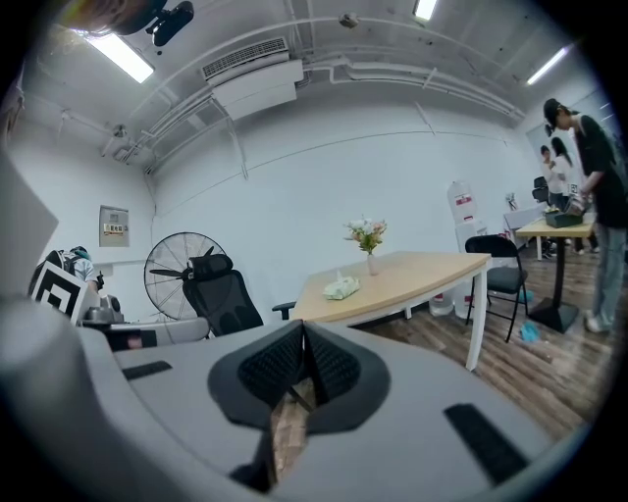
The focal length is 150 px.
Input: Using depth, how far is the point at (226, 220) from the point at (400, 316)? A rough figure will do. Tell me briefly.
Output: Estimated: 2.3m.
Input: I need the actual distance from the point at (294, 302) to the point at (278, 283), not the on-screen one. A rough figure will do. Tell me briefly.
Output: Close to 0.5m.
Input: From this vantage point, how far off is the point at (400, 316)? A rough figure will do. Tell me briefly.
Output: I'd estimate 1.4m.
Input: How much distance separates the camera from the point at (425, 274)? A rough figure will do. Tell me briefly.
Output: About 0.6m from the camera.
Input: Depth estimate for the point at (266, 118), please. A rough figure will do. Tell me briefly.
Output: Around 1.5m.
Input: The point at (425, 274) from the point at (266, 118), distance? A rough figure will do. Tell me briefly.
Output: Straight line: 2.4m.
